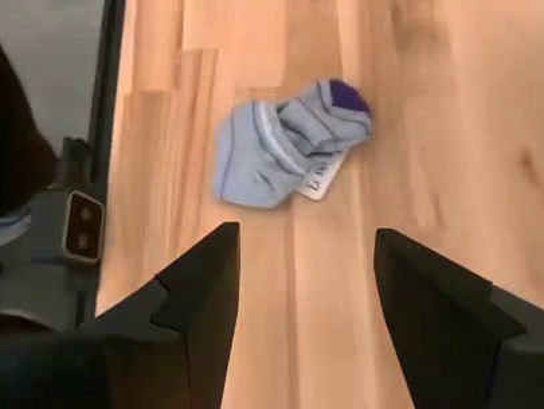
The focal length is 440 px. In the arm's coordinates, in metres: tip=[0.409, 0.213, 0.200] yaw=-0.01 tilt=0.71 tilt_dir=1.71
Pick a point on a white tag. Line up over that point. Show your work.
White tag: at (323, 172)
Going straight down, the gripper lands at: (321, 295)
Gap right in the image ≈ 0.004 m
Gap up in the image ≈ 0.086 m
Image right, in the arm's axes = (cos(yaw), sin(yaw)) = (cos(-0.01), sin(-0.01)) = (1.000, -0.010)
Image up, in the arm's axes = (-sin(yaw), cos(yaw)) = (0.010, 1.000)
Move = gap right · image right + gap up · image up = 0.004 · (1.000, -0.010) + 0.086 · (0.010, 1.000) = (0.005, 0.086) m
New position = tip + move = (0.409, 0.213) + (0.005, 0.086) = (0.414, 0.299) m
Distance to move = √(0.005² + 0.086²) = 0.086 m
Already lined up (within 0.02 m)? 0.086 ≥ 0.02, so no
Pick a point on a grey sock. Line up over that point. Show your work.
Grey sock: at (259, 174)
Going straight down, the gripper lands at: (321, 295)
Gap right in the image ≈ -0.039 m
Gap up in the image ≈ 0.078 m
Image right, in the arm's axes = (cos(yaw), sin(yaw)) = (cos(-0.01), sin(-0.01)) = (1.000, -0.010)
Image up, in the arm's axes = (-sin(yaw), cos(yaw)) = (0.010, 1.000)
Move = gap right · image right + gap up · image up = -0.039 · (1.000, -0.010) + 0.078 · (0.010, 1.000) = (-0.038, 0.078) m
New position = tip + move = (0.409, 0.213) + (-0.038, 0.078) = (0.371, 0.291) m
Distance to move = √((-0.038)² + 0.078²) = 0.087 m
Already lined up (within 0.02 m)? 0.087 ≥ 0.02, so no
